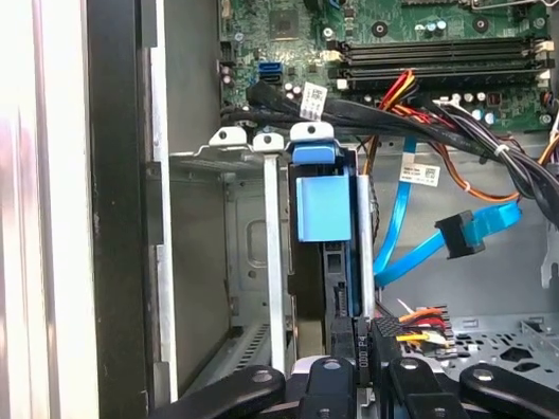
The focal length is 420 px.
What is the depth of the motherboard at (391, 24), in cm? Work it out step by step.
Real size ~ 24.3 cm
Endpoints: (220, 24), (547, 24)
Size in the image = 547 - 220 = 327 px
Distance from the camera = focal length * real size / size in the image = 420 * 24.3 / 327 = 31.2 cm
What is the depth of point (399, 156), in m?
0.321
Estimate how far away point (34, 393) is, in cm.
33.0
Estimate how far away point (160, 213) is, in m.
0.160
